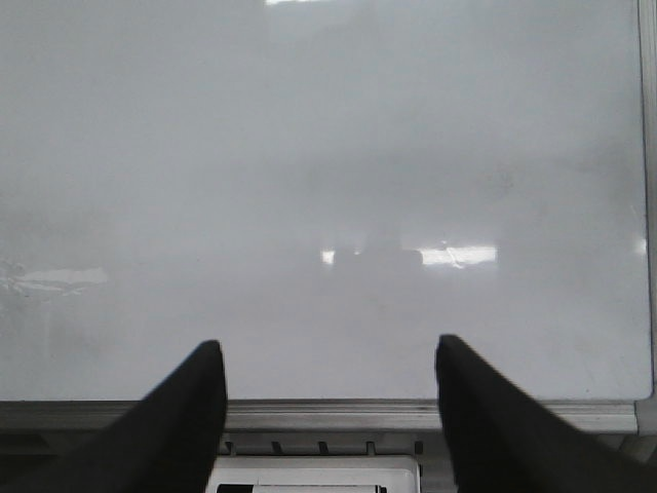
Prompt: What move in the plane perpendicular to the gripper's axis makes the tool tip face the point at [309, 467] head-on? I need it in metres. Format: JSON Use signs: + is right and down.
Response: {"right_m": -0.017, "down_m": 0.271}

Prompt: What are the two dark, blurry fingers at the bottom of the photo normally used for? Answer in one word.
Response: Gripping

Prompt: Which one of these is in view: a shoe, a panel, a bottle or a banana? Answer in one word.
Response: Panel

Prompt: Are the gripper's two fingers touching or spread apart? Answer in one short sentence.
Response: The fingers are spread apart.

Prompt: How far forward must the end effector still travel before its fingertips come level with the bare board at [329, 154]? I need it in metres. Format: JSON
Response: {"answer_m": 0.206}

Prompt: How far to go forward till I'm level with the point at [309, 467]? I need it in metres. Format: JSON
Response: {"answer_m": 0.241}

